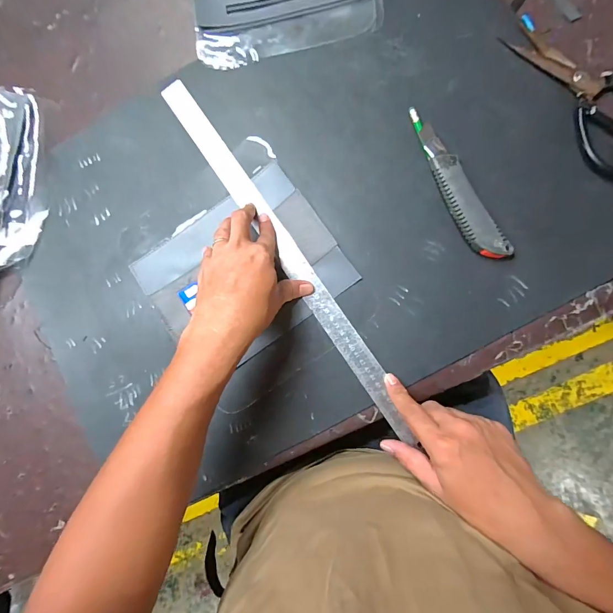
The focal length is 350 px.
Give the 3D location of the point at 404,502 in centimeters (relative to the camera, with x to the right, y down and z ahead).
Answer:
(8.5, 16.9, 30.2)

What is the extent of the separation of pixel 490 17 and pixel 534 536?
1.771 ft

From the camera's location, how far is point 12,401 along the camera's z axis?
442 mm

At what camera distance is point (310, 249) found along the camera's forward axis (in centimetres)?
40.4

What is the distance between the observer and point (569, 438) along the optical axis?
107.5cm

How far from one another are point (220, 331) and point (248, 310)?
30 millimetres

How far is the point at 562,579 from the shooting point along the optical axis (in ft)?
0.87

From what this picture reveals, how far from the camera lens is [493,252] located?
366mm

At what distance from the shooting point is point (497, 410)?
46.4 cm

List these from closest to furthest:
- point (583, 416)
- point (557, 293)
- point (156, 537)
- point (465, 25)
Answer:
point (156, 537)
point (557, 293)
point (465, 25)
point (583, 416)

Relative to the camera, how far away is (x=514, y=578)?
10.43 inches

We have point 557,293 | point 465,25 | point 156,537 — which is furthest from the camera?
point 465,25

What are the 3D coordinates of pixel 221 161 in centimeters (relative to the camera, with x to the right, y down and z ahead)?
(-10.4, -17.7, 42.7)

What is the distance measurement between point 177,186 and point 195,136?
67 millimetres

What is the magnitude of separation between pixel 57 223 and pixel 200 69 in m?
0.27

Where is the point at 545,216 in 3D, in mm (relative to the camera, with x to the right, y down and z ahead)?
(259, -97, 378)

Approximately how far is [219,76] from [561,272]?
0.47m

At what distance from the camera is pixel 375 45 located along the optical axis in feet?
1.38

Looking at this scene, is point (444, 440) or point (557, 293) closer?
point (444, 440)

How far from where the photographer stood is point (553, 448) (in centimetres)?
107.8

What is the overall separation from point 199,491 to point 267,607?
0.16 metres

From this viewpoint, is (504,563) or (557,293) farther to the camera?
(557,293)

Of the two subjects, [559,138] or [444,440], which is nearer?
[444,440]
